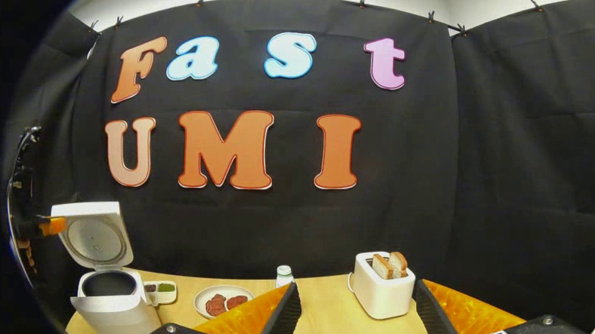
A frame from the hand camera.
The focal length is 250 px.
Tell me the distance between the camera and point (182, 244).

approximately 83.6 cm

Range to point (167, 270)?

approximately 83.7 cm

Checking: how far is point (413, 194) from my camera right now?

approximately 87.2 cm

If I'm looking through this camera, how far away is point (315, 96)?

approximately 83.7 cm

